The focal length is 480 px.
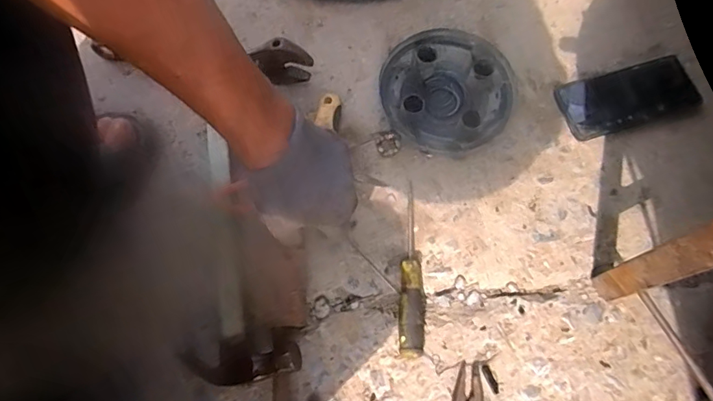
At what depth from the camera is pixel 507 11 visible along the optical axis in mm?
658

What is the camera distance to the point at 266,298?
0.492 meters

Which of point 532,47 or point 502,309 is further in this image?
point 532,47

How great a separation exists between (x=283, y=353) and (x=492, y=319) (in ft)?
0.744

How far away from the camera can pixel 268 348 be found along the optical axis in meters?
0.477

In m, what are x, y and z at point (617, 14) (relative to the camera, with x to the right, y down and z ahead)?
(0.353, -0.252, 0.650)

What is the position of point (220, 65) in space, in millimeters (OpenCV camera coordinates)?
(-86, -86, 306)

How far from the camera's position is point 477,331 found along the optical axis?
51.7 centimetres

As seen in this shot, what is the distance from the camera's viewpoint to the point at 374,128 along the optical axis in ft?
1.988

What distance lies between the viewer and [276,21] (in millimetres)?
667

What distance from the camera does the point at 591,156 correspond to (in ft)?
1.909

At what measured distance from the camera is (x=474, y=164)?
578mm

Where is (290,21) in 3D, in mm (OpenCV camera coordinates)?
(-91, -247, 668)

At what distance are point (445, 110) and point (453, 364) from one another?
0.988 feet

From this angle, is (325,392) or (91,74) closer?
(325,392)

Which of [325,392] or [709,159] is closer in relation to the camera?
[325,392]

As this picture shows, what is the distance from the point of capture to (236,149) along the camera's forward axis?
349 mm

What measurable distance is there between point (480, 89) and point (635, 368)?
0.357 m

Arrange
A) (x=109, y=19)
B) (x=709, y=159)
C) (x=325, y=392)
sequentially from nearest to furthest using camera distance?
(x=109, y=19) → (x=325, y=392) → (x=709, y=159)

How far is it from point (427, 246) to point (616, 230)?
0.715ft

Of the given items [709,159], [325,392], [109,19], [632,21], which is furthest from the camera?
[632,21]

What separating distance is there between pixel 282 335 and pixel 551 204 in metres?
0.339

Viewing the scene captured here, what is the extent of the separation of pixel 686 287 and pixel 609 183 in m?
0.140
